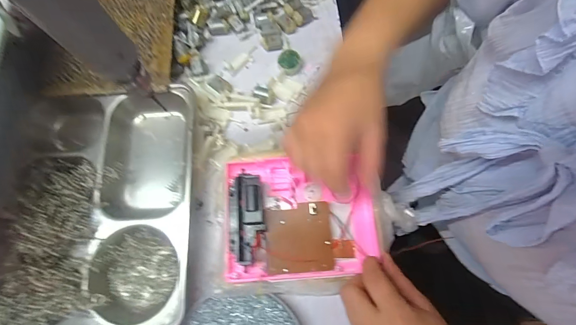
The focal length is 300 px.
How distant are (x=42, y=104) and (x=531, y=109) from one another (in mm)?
520

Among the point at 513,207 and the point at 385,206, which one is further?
the point at 385,206

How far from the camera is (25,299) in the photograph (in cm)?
29.8

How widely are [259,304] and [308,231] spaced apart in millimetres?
97

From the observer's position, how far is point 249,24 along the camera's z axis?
45.9 centimetres

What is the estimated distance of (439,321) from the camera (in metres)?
0.27

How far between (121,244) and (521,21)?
1.431 feet

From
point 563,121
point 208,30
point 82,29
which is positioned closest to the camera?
point 82,29

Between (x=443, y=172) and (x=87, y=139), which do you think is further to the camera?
(x=87, y=139)

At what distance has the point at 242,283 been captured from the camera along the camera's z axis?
0.32 metres

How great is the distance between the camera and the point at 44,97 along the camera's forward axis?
1.253 feet

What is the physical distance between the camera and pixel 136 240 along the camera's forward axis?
13.47 inches

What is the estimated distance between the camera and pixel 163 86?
1.225 ft

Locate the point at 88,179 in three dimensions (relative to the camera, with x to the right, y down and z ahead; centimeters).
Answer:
(-22.7, 1.9, 34.5)

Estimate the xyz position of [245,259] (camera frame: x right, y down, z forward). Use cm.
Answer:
(-4.3, 10.0, 31.3)

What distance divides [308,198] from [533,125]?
21.5 cm

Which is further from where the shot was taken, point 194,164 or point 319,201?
point 194,164

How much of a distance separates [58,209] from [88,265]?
0.231 feet

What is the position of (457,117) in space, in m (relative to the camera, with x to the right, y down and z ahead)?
(0.166, -0.045, 0.297)

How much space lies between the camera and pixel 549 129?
0.708 feet

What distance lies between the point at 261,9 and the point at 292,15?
1.89 inches

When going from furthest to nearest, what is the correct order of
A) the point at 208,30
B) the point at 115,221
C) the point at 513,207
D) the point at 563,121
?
the point at 208,30, the point at 115,221, the point at 513,207, the point at 563,121

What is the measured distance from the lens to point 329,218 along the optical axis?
1.117 ft
